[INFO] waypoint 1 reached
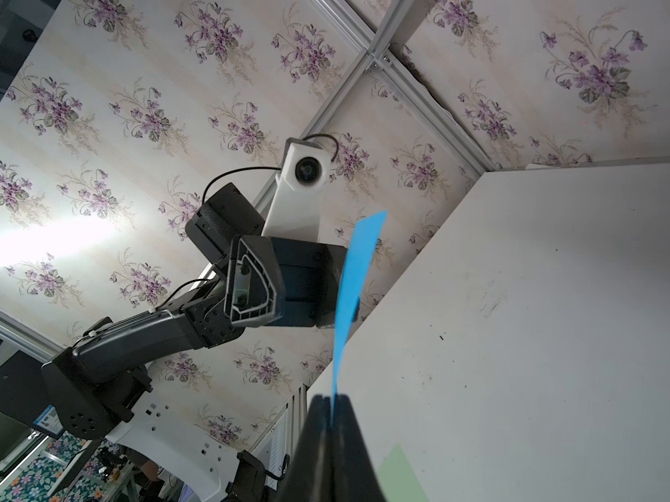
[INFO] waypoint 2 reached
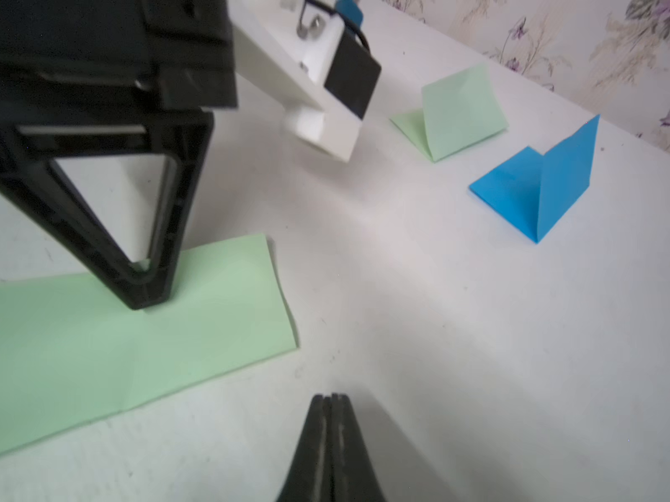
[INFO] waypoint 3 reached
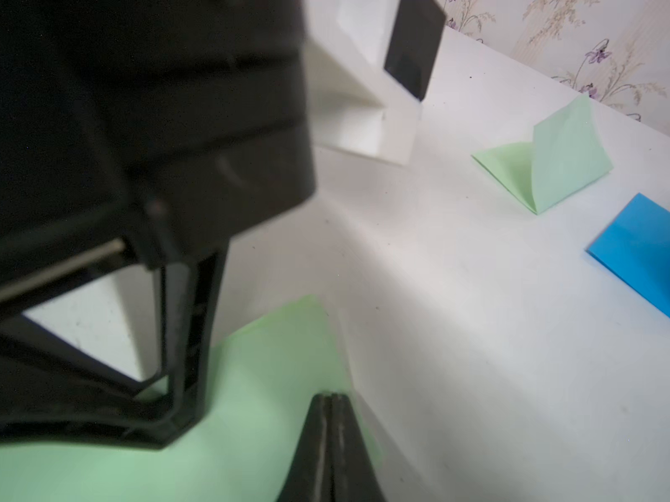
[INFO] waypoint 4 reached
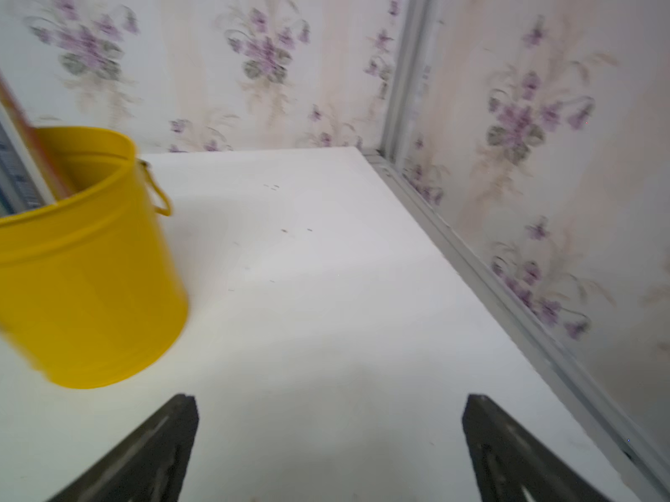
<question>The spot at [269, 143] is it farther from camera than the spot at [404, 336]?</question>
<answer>Yep</answer>
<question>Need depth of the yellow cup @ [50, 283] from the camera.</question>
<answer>13.5 centimetres</answer>
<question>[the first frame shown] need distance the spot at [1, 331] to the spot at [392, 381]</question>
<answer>91.7 centimetres</answer>
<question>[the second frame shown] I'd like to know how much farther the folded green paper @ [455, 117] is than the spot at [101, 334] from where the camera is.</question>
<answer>13.7 centimetres</answer>
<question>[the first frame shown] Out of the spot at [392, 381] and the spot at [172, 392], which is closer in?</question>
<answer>The spot at [392, 381]</answer>
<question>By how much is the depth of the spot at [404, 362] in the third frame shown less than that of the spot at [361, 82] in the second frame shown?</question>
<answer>2.4 centimetres</answer>
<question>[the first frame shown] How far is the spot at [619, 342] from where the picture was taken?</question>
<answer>29.1 centimetres</answer>
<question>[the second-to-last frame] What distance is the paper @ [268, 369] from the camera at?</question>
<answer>10.1 centimetres</answer>
